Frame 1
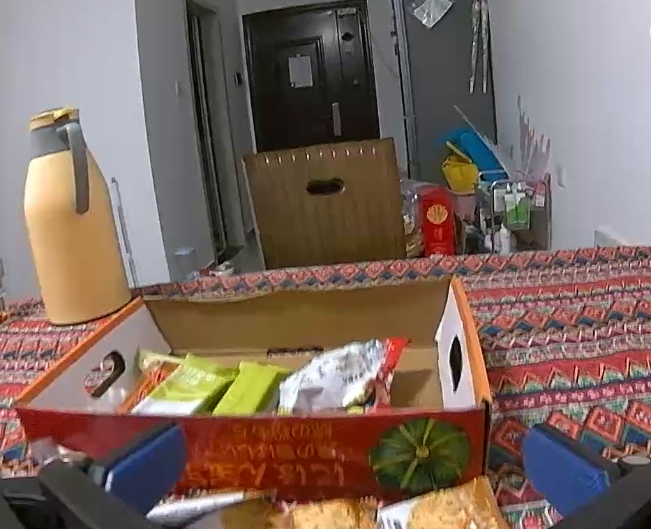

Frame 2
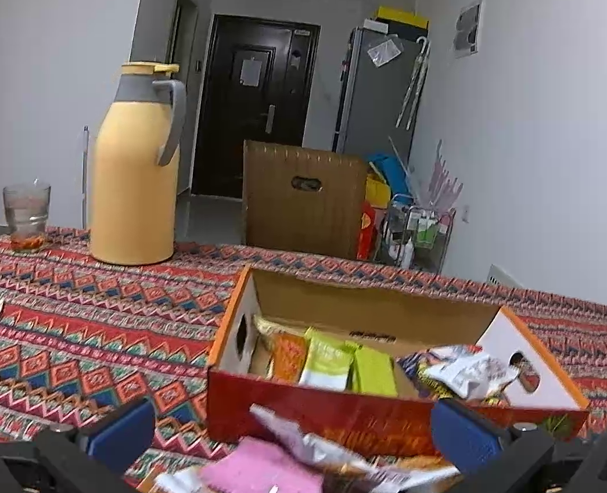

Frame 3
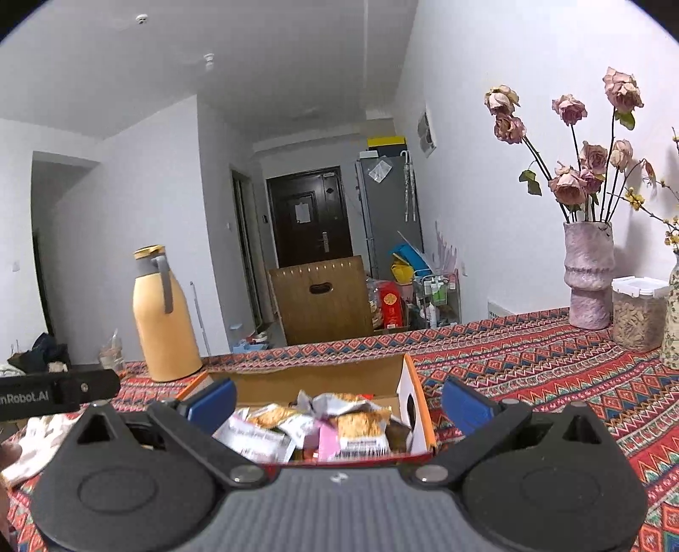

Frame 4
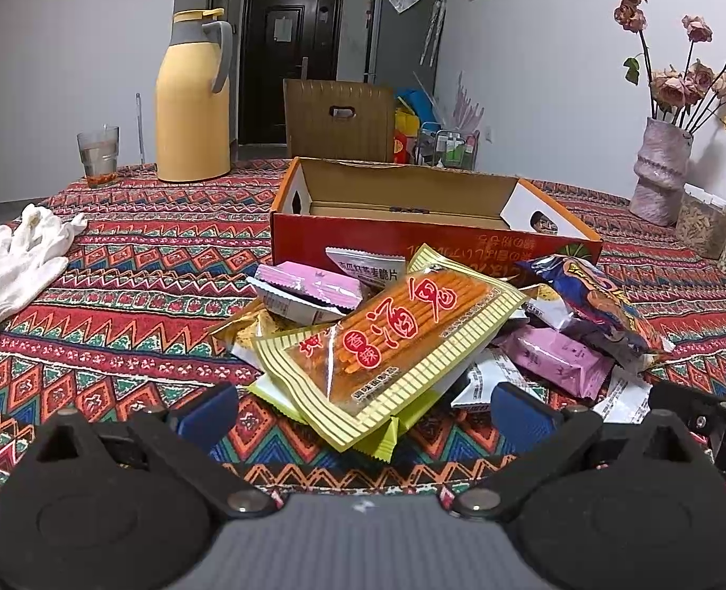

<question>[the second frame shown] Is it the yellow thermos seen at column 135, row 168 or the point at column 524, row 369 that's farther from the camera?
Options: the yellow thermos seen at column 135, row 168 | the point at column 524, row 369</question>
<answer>the yellow thermos seen at column 135, row 168</answer>
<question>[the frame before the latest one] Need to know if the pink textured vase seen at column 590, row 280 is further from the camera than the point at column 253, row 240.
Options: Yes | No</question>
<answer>No</answer>
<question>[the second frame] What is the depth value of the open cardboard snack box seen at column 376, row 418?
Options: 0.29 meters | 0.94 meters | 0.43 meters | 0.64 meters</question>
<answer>0.29 meters</answer>
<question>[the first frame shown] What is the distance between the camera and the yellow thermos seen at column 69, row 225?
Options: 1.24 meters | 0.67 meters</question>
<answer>0.67 meters</answer>
